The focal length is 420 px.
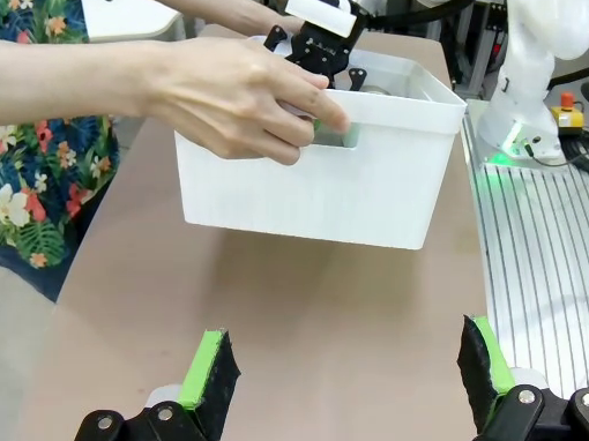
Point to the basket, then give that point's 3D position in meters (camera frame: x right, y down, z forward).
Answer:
(326, 173), at (0.030, -0.044, 0.393)

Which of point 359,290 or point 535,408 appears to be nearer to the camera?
point 535,408

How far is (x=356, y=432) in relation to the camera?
1.431 feet

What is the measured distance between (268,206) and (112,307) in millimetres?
285

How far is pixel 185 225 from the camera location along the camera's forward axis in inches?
24.37

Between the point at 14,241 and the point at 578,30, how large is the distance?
40.39 inches

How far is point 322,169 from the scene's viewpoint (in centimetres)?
38.9

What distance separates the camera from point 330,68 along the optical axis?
1.665 feet

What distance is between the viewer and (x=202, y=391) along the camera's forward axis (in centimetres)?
10.2

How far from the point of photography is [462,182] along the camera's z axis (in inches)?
26.07

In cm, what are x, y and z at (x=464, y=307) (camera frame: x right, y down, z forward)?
(22.9, 11.9, 52.7)

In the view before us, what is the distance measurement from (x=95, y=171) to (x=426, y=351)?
611 mm

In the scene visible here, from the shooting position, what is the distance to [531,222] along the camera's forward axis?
780 mm

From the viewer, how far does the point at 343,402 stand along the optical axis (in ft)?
1.504

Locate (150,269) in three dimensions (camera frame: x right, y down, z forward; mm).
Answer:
(-205, 70, 571)

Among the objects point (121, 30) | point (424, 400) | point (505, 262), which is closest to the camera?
point (424, 400)

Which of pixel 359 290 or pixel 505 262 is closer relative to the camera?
pixel 359 290

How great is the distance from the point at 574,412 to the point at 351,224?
1.166 feet
